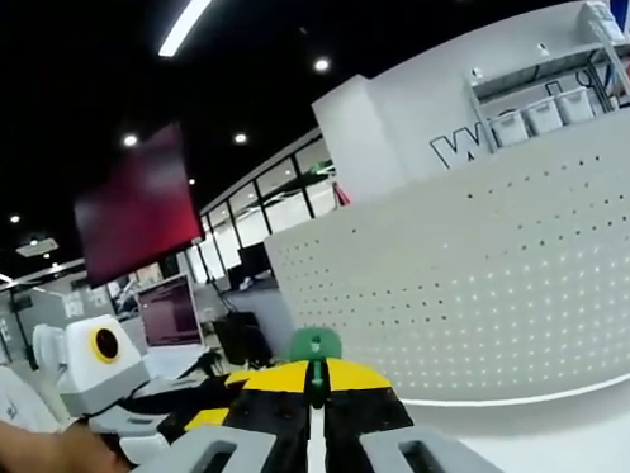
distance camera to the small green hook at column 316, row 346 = 12.7 cm
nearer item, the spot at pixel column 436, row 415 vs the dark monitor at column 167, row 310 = the spot at pixel column 436, row 415
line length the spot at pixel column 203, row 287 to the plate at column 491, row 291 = 558.5 cm
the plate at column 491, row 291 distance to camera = 28.4 cm
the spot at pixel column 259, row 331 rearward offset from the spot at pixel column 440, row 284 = 215.6 cm
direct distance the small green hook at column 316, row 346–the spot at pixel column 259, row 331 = 257.7 cm
